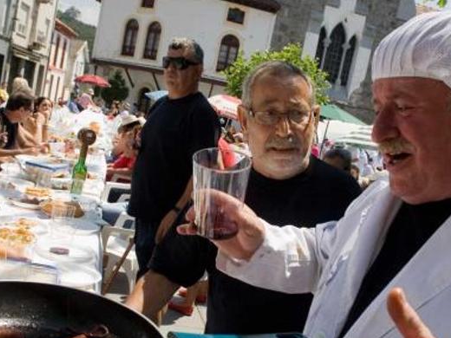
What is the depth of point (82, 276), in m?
2.768
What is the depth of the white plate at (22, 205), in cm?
421.1
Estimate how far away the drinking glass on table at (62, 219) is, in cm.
371.3
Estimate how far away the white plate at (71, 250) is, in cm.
315.4
